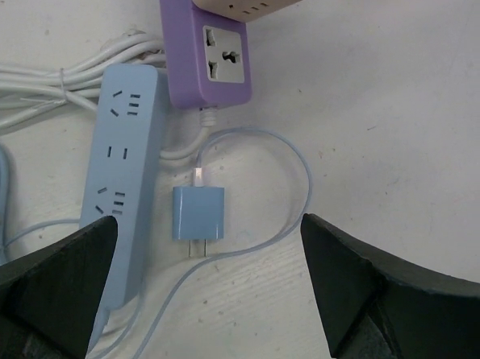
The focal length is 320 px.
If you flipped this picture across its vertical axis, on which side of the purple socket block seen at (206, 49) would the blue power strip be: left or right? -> Right
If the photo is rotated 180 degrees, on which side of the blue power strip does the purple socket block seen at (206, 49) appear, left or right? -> Left
